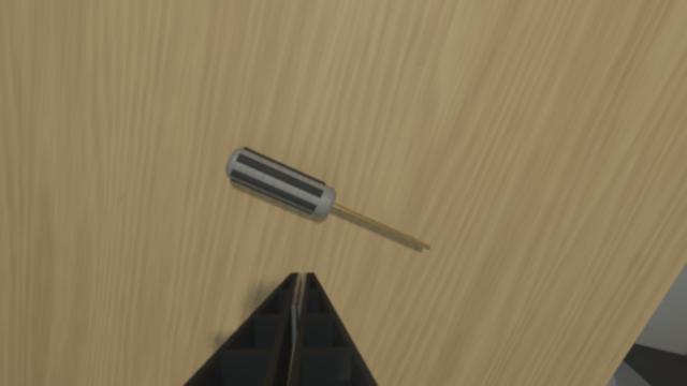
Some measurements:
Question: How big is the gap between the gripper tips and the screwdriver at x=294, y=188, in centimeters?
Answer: Around 9.7 cm to the screwdriver at x=294, y=188.

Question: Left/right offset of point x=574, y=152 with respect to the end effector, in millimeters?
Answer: That's 186 mm to the right.

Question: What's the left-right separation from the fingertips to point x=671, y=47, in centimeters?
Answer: My estimate is 23.6 cm to the right.

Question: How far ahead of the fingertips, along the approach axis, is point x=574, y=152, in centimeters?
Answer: 11.4 cm from the fingertips.

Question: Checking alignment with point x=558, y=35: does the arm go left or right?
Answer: Right for point x=558, y=35.

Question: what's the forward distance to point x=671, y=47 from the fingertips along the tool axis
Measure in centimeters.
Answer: 11.0 cm from the fingertips.

